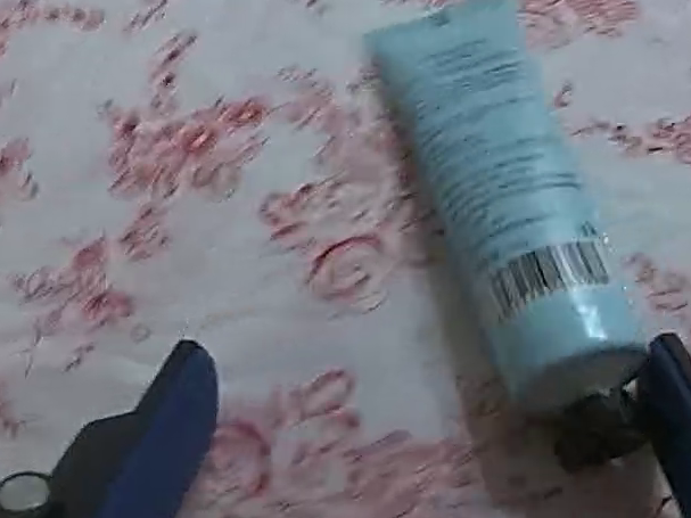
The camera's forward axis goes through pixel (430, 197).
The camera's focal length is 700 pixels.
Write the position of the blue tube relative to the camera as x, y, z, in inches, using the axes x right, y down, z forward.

0.8, 0.8, 4.4

